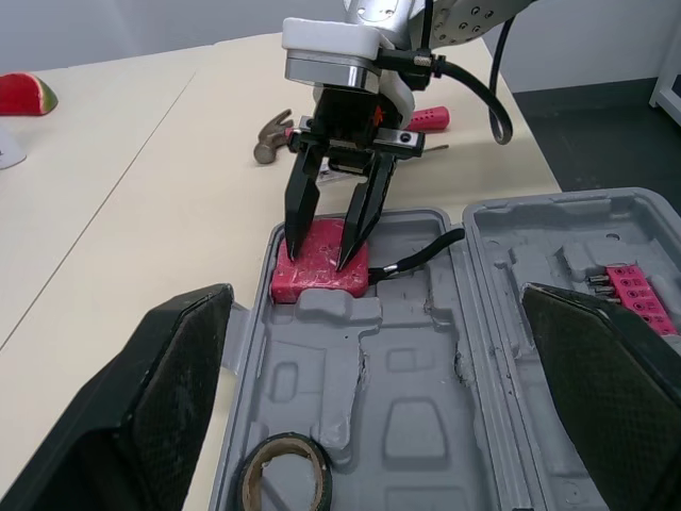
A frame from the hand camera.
Q1. Hey, which is nearer the camera, point (259, 117) or point (409, 260)?
[A] point (259, 117) [B] point (409, 260)
A1. B

Q2. Judge whether point (527, 220) lies more than 50 centimeters away from the camera.
[A] No [B] Yes
A2. A

Q3. Nearer to camera: point (419, 245), or point (341, 62)?
[A] point (419, 245) [B] point (341, 62)
A3. B

Q4. Tell which is farther away: point (147, 333) or point (500, 324).
[A] point (500, 324) [B] point (147, 333)
A4. A

Q5. Tell me the distance between point (147, 333) and point (500, 324).
[A] 8.2 centimeters [B] 17.9 centimeters
A5. B

Q6. In the actual world, point (341, 62) is how far from point (409, 260)?
[A] 7.2 centimeters [B] 11.8 centimeters [C] 19.3 centimeters
A6. B

